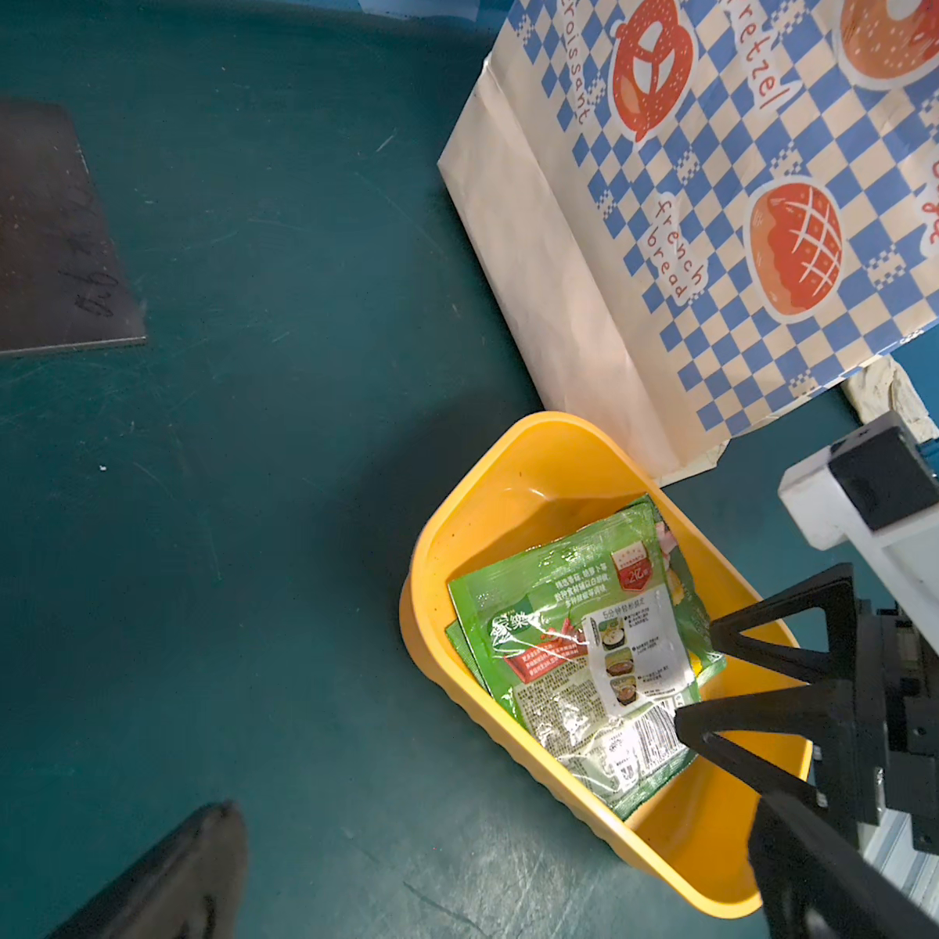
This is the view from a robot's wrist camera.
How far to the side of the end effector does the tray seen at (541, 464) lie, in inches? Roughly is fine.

It's 1 in to the right.

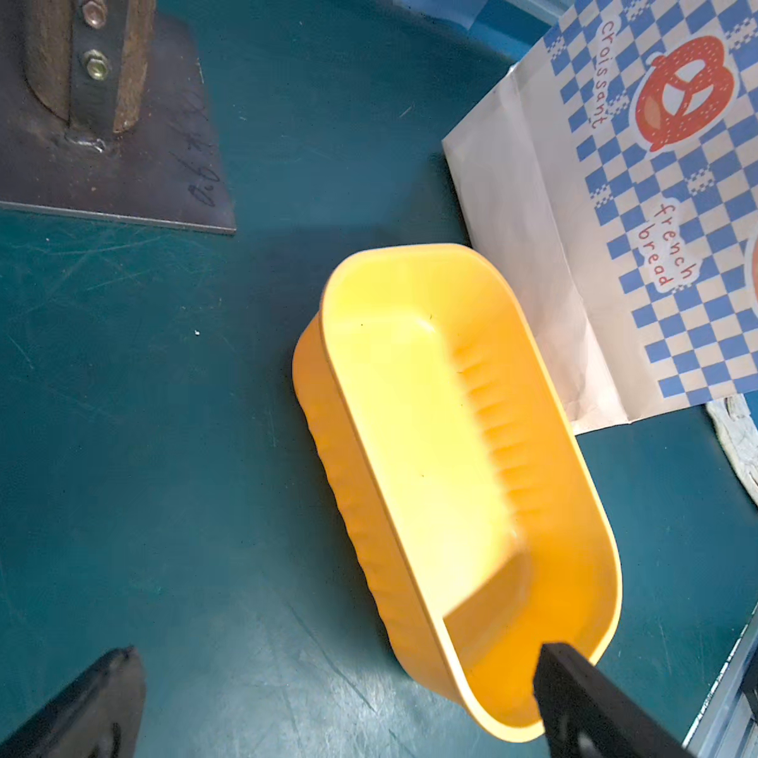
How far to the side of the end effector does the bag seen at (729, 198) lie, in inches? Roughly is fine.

It's 9 in to the right.

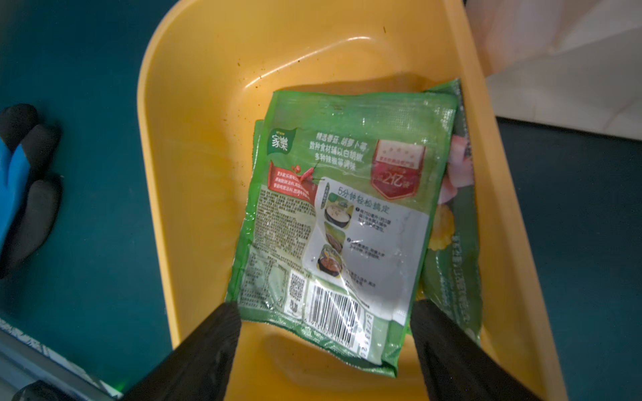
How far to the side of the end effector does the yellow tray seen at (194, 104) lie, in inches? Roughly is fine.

It's 3 in to the left.

